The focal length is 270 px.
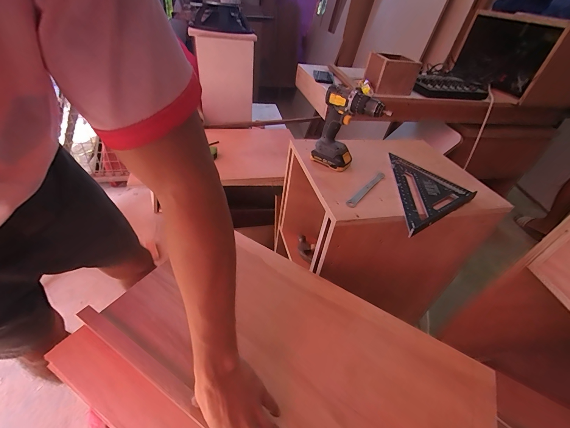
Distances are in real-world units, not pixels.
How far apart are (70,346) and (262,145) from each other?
3.325ft

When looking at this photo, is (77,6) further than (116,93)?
No

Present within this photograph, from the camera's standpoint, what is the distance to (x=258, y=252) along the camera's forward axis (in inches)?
26.41

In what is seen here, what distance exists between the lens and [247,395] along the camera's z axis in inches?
14.41

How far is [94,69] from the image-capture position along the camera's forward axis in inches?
7.25

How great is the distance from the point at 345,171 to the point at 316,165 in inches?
3.43

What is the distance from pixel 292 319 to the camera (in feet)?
1.814

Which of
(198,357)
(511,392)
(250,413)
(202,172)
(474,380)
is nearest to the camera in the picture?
(202,172)

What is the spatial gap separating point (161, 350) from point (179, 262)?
0.278 metres

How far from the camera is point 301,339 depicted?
52.7cm

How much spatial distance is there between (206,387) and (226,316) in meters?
0.099

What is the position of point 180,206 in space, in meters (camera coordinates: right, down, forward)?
(-0.102, -0.007, 0.264)

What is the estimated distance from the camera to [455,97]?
1.195m

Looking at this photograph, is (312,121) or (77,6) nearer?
(77,6)

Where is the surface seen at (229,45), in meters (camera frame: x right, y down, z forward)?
(-0.257, -0.781, 1.255)

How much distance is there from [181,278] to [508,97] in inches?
62.39

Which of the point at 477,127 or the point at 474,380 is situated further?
the point at 477,127

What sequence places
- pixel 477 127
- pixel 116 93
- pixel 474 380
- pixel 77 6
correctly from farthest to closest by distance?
pixel 477 127 → pixel 474 380 → pixel 116 93 → pixel 77 6

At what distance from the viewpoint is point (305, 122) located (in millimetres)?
1509

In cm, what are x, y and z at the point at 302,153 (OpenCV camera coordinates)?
(5.4, -19.2, 85.3)

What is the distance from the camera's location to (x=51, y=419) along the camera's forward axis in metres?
0.887

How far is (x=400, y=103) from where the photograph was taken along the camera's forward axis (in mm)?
1168

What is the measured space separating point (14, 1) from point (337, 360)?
0.583m
